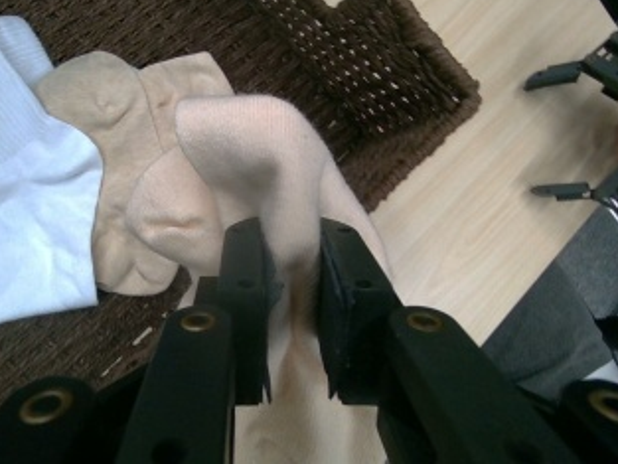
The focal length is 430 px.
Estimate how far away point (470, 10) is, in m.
0.377
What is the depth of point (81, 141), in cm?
25.8
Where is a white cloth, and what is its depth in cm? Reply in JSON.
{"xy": [20, 162], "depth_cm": 25.6}
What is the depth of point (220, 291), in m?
0.076
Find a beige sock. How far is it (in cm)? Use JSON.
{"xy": [111, 99], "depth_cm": 26.0}
